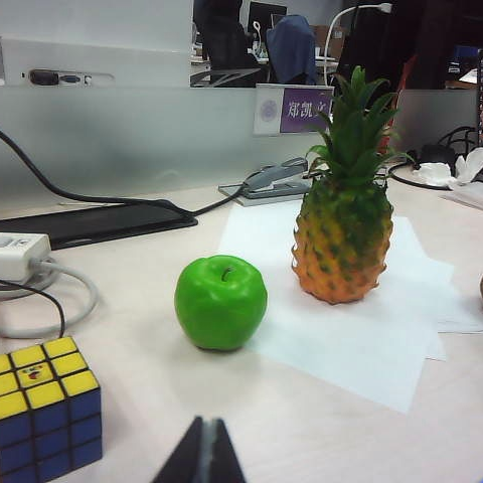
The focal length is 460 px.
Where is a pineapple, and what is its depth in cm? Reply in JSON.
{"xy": [341, 235], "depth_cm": 43.9}
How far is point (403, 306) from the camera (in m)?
0.486
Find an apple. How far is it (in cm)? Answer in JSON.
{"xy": [220, 292], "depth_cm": 36.1}
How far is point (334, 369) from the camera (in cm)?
38.3
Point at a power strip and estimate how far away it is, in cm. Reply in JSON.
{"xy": [1, 256], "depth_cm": 42.8}
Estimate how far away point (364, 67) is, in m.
1.175
